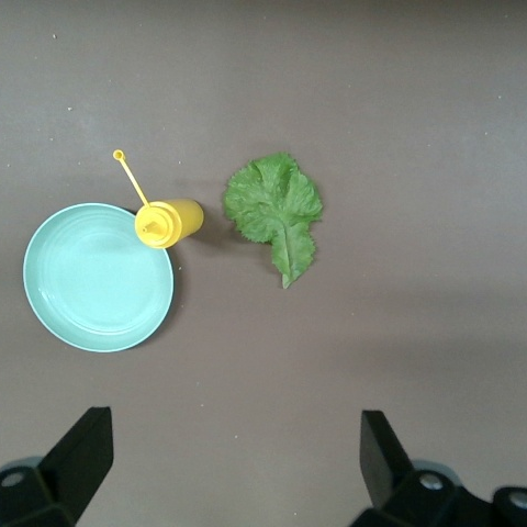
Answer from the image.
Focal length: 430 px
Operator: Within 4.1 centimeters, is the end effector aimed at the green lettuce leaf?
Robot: no
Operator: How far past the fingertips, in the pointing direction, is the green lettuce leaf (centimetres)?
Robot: Along the tool axis, the green lettuce leaf sits beyond the tool tip by 39.2 centimeters.
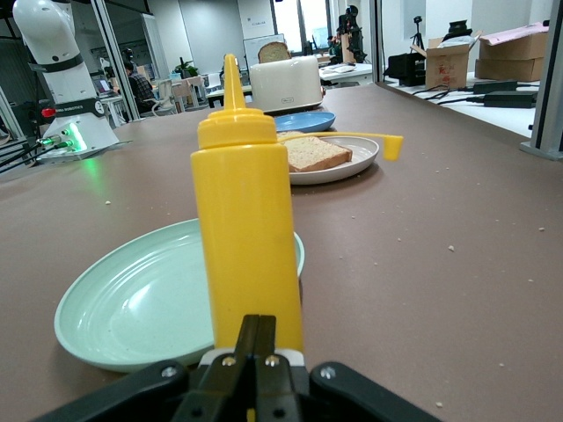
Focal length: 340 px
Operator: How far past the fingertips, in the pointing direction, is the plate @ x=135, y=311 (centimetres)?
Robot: Along the tool axis, the plate @ x=135, y=311 sits beyond the tool tip by 10.5 centimeters.
